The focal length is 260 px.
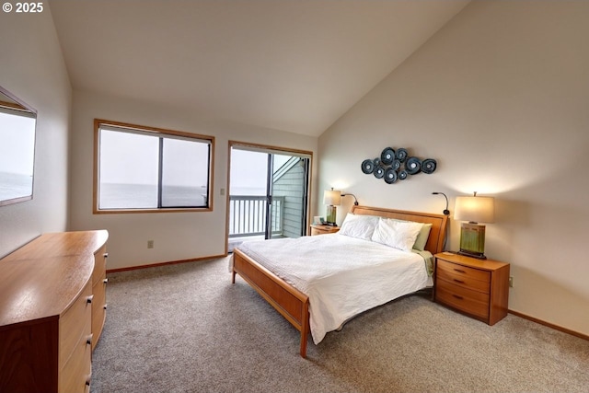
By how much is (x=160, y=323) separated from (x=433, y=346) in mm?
2385

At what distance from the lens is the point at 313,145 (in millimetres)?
5344

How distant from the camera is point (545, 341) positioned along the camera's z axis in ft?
7.54

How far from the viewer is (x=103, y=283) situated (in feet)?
6.93

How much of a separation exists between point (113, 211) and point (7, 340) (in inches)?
118

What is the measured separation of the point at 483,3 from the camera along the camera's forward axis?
2980mm

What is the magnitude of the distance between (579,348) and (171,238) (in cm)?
468

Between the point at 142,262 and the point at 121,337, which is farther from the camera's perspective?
the point at 142,262

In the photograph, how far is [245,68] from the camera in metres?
3.38

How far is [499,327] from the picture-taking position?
2.53 m

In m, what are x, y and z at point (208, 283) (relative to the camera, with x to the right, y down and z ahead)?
(-1.10, 1.10, 3.31)

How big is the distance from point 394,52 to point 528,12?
4.62 ft

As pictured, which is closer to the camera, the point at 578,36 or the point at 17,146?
the point at 17,146

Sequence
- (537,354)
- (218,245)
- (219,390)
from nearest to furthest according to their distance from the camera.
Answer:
(219,390) < (537,354) < (218,245)

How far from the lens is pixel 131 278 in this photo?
336 cm

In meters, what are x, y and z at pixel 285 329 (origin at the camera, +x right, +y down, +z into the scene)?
(-0.08, 1.20, 2.33)

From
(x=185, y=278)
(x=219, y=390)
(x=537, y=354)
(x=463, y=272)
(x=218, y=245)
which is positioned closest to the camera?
(x=219, y=390)

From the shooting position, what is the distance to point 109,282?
322 cm

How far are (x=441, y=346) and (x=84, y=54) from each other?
14.9ft

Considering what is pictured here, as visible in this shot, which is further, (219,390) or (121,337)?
(121,337)

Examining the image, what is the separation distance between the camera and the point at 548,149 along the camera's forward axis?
8.41 ft

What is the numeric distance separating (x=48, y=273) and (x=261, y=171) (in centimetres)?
448

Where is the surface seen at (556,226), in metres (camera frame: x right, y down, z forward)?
(2.55, 0.30, 2.53)
